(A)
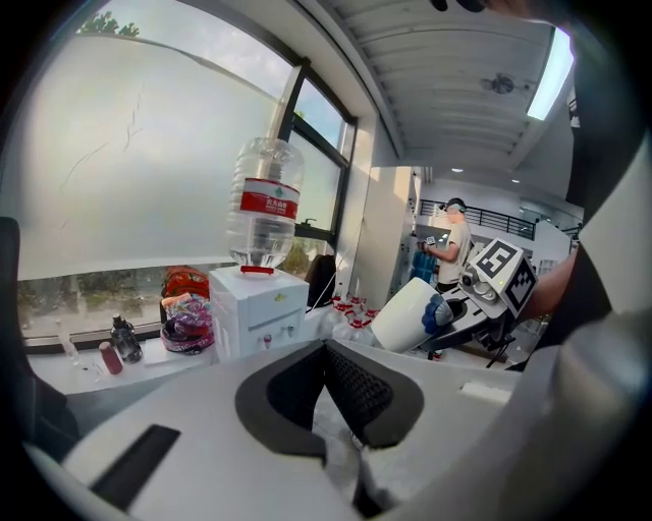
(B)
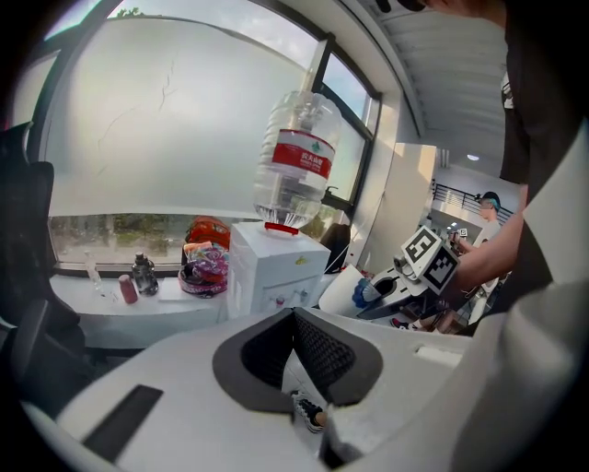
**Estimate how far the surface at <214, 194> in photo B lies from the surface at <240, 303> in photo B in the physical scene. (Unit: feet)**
2

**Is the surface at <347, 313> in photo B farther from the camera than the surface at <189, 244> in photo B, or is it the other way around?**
surface at <189, 244> in photo B

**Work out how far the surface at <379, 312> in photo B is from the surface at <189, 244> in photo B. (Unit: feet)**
3

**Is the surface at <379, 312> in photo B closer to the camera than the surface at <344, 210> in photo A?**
yes

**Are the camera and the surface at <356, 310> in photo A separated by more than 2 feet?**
yes

